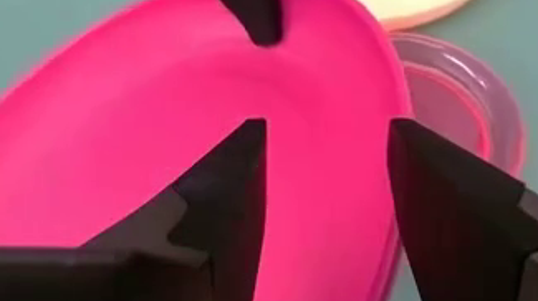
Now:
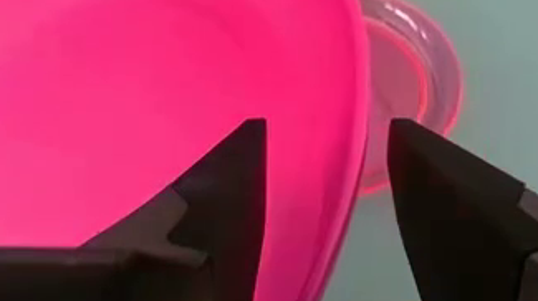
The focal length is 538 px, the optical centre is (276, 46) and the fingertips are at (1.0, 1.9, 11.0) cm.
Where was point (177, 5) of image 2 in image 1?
[235, 74]
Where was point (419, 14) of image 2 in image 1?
[474, 59]
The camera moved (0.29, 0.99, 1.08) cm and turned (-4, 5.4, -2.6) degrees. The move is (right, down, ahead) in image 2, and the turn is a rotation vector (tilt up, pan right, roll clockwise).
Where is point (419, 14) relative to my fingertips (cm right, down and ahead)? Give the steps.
Match in image 1: (474, 59)
Lens distortion: small, but the parallax is too slight for a reliable depth
Depth ≈ 33.8 cm
Right of the camera = (x − centre x) × depth / focal length = (419 − 276) × 33.8 / 538 = 9.0 cm
Down from the camera = (y − centre y) × depth / focal length = (14 − 46) × 33.8 / 538 = -2.0 cm
From the fingertips = (right, down, depth) − fingertips = (9.0, -2.0, 33.8) − (1.0, 1.9, 11.0) = (8.0, -3.9, 22.8) cm
Between the fingers? no
